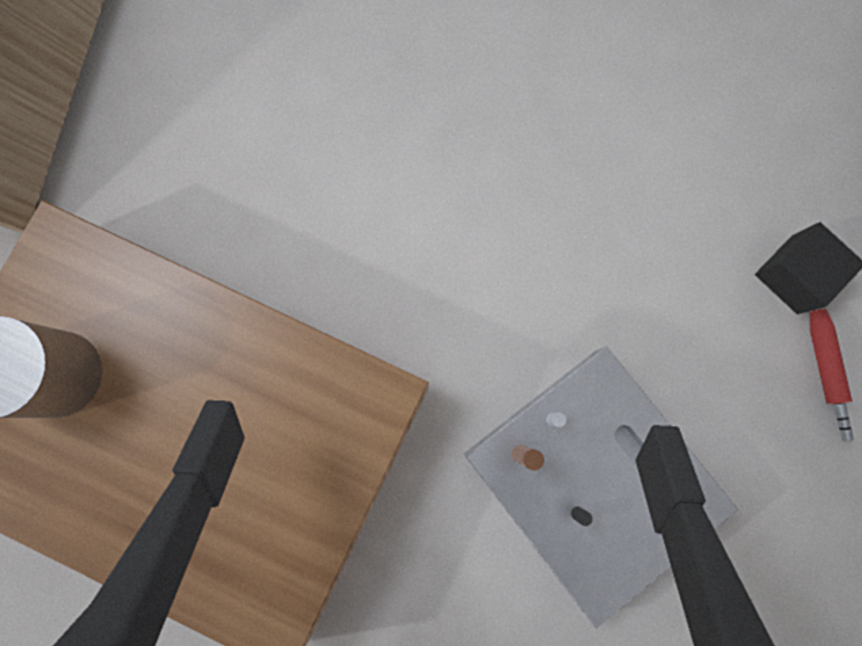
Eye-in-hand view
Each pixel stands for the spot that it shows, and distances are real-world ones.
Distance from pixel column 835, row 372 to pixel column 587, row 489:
10.1 cm
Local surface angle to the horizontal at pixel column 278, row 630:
0 degrees
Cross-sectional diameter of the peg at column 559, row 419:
0.5 cm
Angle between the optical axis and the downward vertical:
10 degrees
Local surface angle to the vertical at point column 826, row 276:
90 degrees
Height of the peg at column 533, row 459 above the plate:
2.3 cm
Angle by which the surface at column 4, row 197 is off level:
60 degrees
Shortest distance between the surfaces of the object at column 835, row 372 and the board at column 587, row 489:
5.0 cm
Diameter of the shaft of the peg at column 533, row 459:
0.6 cm
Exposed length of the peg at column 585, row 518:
0.9 cm
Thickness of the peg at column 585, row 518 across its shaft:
0.5 cm
